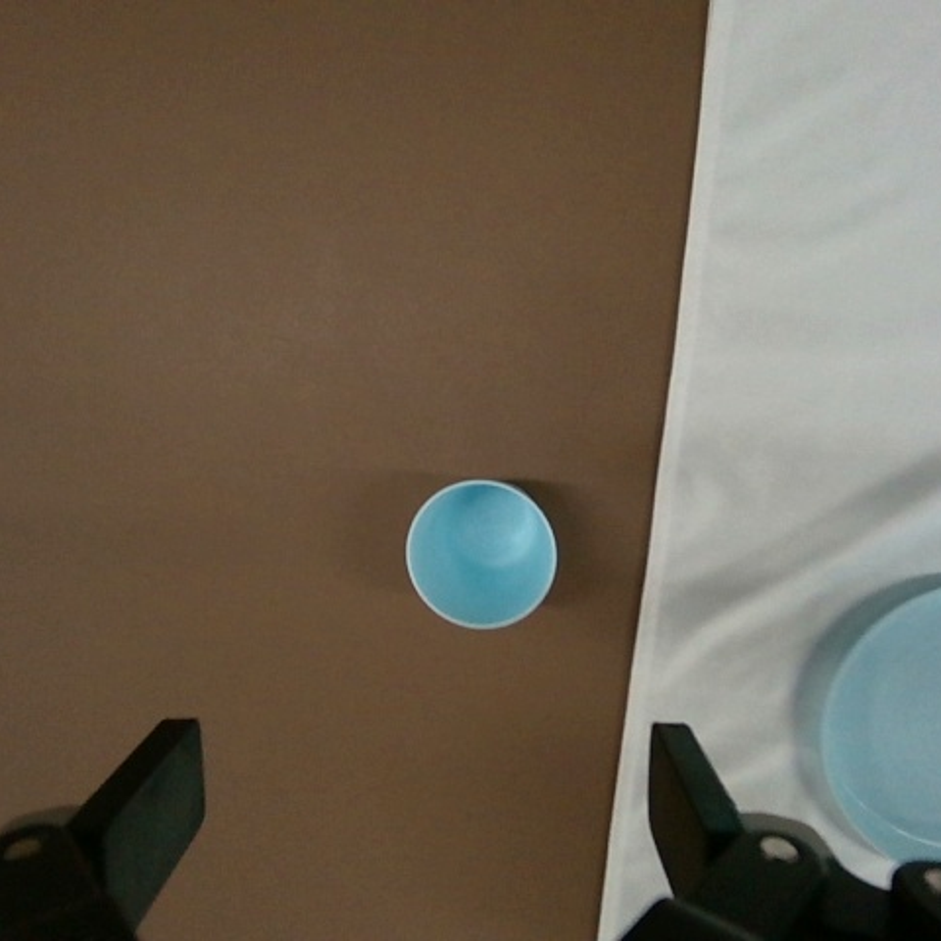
Edge to edge, the cup at 481,549 spans 8.3 centimeters.
The cup at 481,549 is at a depth of 45.3 centimeters.
